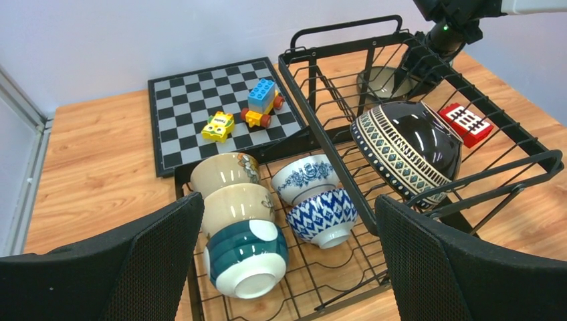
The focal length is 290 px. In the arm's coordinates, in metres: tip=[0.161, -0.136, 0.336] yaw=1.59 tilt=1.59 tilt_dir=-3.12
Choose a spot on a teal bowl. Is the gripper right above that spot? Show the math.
Teal bowl: at (247, 258)
Going straight down, the gripper lands: below the picture
Gap right in the picture: about -0.048 m
Gap up in the picture: about 0.056 m
Picture right, in the arm's axes = (cos(yaw), sin(yaw)) = (cos(1.59), sin(1.59)) = (-0.019, 1.000)
Picture up, in the arm's axes = (-sin(yaw), cos(yaw)) = (-1.000, -0.019)
Move = gap right * picture right + gap up * picture up = -0.048 * (-0.019, 1.000) + 0.056 * (-1.000, -0.019) = (-0.055, -0.049) m
Goal = tip + move = (0.161, -0.136) + (-0.055, -0.049) = (0.106, -0.185) m
Distance to move = sqrt((-0.055)^2 + (-0.049)^2) = 0.074 m
Lined up (within 0.02 m)? 0.074 >= 0.02, so no
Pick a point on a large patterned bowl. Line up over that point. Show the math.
Large patterned bowl: at (408, 143)
Going straight down, the gripper lands: below the picture
Gap right in the picture: about 0.097 m
Gap up in the picture: about 0.082 m
Picture right, in the arm's axes = (cos(yaw), sin(yaw)) = (cos(1.59), sin(1.59)) = (-0.019, 1.000)
Picture up, in the arm's axes = (-sin(yaw), cos(yaw)) = (-1.000, -0.019)
Move = gap right * picture right + gap up * picture up = 0.097 * (-0.019, 1.000) + 0.082 * (-1.000, -0.019) = (-0.084, 0.095) m
Goal = tip + move = (0.161, -0.136) + (-0.084, 0.095) = (0.077, -0.041) m
Distance to move = sqrt((-0.084)^2 + 0.095^2) = 0.127 m
Lined up before the move (within 0.02 m)? 0.127 >= 0.02, so no
